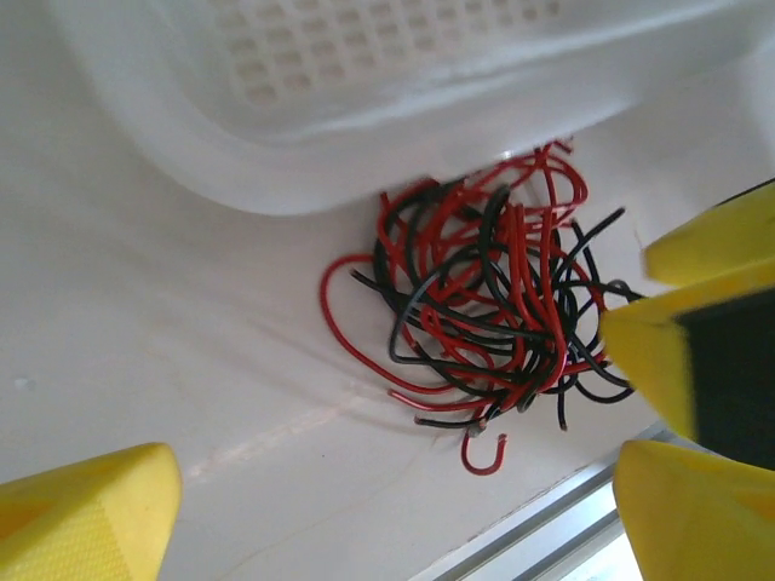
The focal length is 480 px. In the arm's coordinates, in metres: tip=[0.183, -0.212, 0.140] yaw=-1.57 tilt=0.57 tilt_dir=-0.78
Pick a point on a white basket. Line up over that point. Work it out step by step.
White basket: pixel (275, 105)
Going straight down, the gripper lands at: (280, 357)
Offset right in the image: about 0.000 m
Offset up in the image: about 0.105 m
Image right, in the arm's axes = (cos(yaw), sin(yaw)) = (cos(-1.57), sin(-1.57)) = (0.001, -1.000)
Image up, in the arm's axes = (-sin(yaw), cos(yaw)) = (1.000, 0.001)
Move = offset right * image right + offset up * image up = 0.000 * (0.001, -1.000) + 0.105 * (1.000, 0.001) = (0.105, 0.000) m
Goal = tip + move = (0.183, -0.212) + (0.105, 0.000) = (0.288, -0.212) m
Distance to move = sqrt(0.105^2 + 0.000^2) = 0.105 m
Already lined up (within 0.02 m)? 0.105 >= 0.02, so no
